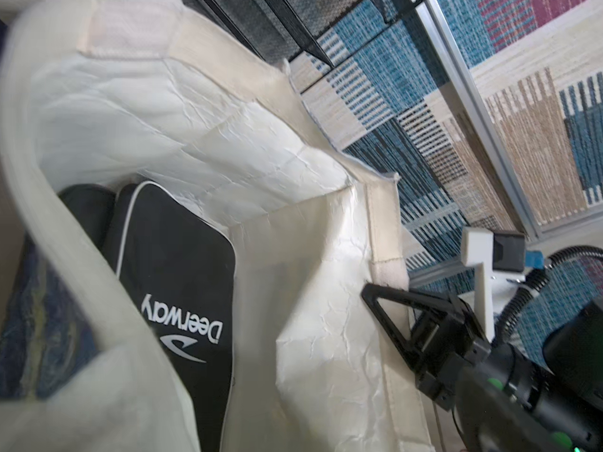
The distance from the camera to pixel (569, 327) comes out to 26.6 centimetres.
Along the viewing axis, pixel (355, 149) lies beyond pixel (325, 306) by 38.7 centimetres.
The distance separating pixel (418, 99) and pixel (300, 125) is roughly 45.0 centimetres.
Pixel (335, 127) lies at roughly 65.9 centimetres from the camera.
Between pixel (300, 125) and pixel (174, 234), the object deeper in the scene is pixel (174, 234).
